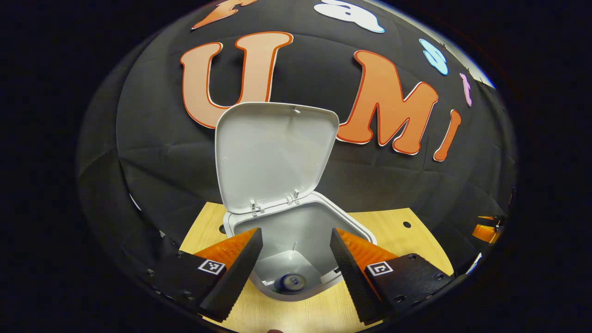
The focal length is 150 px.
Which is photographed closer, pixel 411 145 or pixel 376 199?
pixel 411 145

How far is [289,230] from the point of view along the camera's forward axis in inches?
14.44

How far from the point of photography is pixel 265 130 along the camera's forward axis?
184mm

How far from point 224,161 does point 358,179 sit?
0.442m

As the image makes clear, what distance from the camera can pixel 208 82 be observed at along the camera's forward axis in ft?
0.886

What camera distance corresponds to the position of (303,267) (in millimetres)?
386

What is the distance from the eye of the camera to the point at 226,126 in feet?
0.494

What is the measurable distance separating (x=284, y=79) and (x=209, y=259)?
37.1 centimetres

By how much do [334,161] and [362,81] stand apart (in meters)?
0.273

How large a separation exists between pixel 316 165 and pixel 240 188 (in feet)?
0.486

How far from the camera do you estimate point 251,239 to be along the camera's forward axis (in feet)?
0.387

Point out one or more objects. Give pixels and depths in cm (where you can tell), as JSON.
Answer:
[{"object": "white bin", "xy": [300, 231], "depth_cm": 38.7}, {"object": "pop can", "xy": [290, 282]}]

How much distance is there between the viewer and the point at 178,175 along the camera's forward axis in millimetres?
420

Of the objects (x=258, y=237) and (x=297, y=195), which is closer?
(x=258, y=237)

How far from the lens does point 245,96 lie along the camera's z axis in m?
0.295

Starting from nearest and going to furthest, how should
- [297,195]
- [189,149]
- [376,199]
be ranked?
[297,195]
[189,149]
[376,199]

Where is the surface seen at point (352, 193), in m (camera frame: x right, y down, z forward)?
(0.218, 0.098, 0.532)

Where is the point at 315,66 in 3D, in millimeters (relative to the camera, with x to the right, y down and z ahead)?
(47, -271, 259)
